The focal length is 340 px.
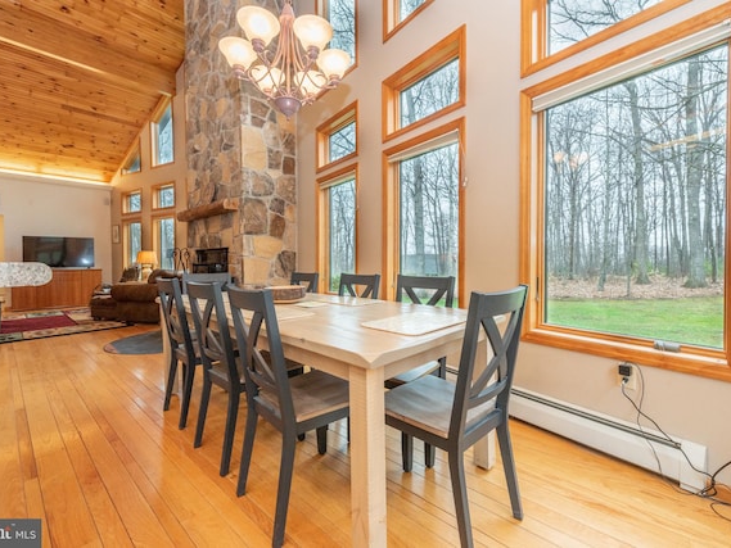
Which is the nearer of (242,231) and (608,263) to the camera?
(608,263)

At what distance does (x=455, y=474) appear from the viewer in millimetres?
1136

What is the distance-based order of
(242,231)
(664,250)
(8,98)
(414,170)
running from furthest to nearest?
1. (8,98)
2. (242,231)
3. (414,170)
4. (664,250)

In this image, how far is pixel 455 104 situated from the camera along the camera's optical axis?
8.28ft

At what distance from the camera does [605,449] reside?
1746 mm

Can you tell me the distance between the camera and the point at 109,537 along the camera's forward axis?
128 cm

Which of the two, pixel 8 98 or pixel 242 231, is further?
pixel 8 98

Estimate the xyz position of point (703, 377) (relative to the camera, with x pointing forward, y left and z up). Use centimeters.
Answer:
(149, -146, -45)

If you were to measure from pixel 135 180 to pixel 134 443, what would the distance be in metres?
7.54

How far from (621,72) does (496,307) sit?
5.07ft

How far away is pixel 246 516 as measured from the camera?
1392 mm

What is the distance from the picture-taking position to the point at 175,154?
681 cm

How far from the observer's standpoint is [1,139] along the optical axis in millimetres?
6548

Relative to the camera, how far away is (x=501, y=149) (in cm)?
224

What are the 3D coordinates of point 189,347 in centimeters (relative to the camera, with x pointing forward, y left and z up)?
(208, 107, -44)

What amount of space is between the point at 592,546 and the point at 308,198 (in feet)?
13.2

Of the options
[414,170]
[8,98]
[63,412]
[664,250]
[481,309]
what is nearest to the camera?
[481,309]

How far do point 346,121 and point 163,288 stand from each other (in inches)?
107

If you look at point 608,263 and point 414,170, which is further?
point 414,170

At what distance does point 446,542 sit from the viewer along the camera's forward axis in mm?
1257

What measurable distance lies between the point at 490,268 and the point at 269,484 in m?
1.80

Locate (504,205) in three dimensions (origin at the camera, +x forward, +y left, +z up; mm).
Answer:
(2244, -903, 444)

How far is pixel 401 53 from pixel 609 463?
3.31m
